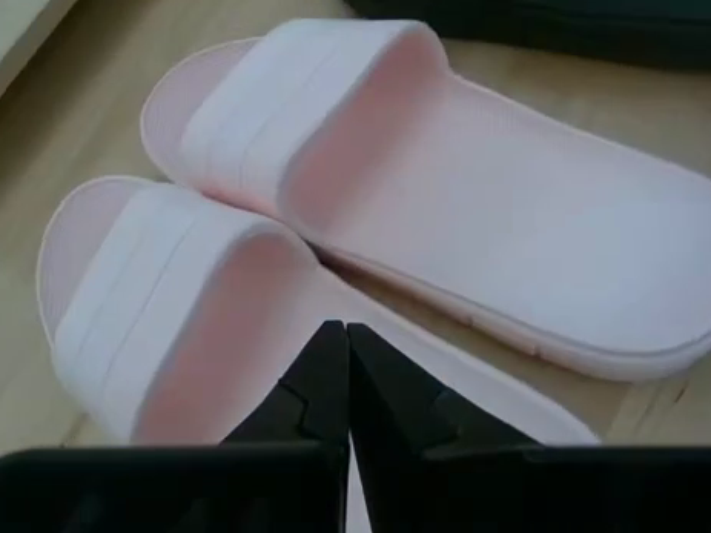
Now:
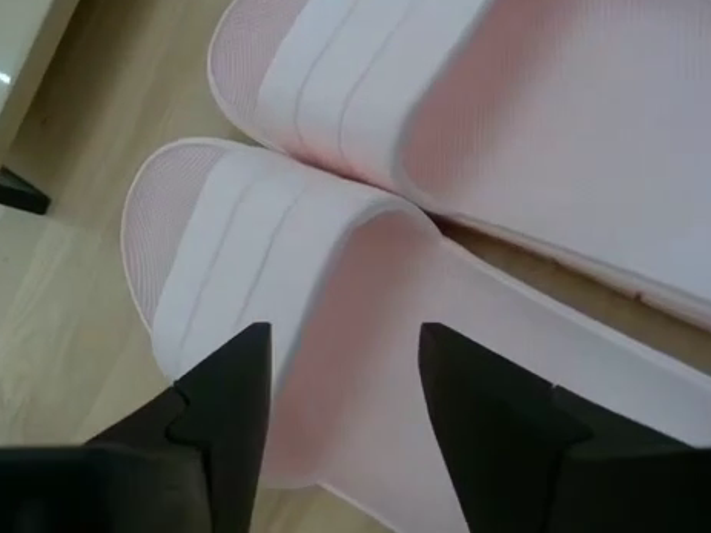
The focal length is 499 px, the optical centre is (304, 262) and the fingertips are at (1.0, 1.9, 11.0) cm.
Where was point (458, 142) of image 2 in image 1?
[338, 190]
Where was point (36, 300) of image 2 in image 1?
out of view
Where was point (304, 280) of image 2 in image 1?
[192, 283]
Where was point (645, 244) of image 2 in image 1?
[474, 278]
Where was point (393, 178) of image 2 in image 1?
[280, 210]
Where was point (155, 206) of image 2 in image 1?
[74, 234]
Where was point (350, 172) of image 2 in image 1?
[246, 205]
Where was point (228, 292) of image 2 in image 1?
[128, 301]
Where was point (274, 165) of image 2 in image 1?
[182, 196]
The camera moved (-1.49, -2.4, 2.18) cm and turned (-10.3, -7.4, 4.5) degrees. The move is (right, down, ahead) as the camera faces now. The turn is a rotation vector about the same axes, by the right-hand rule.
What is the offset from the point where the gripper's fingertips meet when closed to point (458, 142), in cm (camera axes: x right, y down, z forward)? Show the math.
Same point in image 1: (338, 190)
Lens distortion: small
With the camera's turn undone = (338, 190) rotated by (10.3, 7.4, -4.5) degrees = (397, 88)
Parallax in x = 397 - 458 = -61 px
Pixels from centre = 397 - 304 = 93 px
Depth = (focal length · move right - pixels from centre · move ahead) / parallax = (499 · (-1.49) - 93 · 2.18) / (-61) = (-743.51 - 202.74) / (-61) = -946.25 / (-61) = 15.5 cm
Right of the camera = (x - centre x) · depth / focal length = (458 - 304) · 15.5 / 499 = 4.8 cm
Down from the camera = (y - centre y) · depth / focal length = (142 - 262) · 15.5 / 499 = -3.7 cm
Offset = (right, down, depth) - fingertips = (4.8, -3.7, 15.5) - (1.0, 1.9, 11.0) = (3.8, -5.6, 4.5) cm
Between the fingers? no
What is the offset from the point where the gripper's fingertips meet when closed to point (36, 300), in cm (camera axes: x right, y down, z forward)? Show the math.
Same point in image 1: out of view, so can't triangulate
Depth by eye ≈ 28.4 cm
Right of the camera ≈ -15.4 cm
Down from the camera ≈ 2.2 cm
Offset = (right, down, depth) - fingertips = (-15.4, 2.2, 28.4) - (1.0, 1.9, 11.0) = (-16.4, 0.3, 17.4) cm
Between the fingers? no
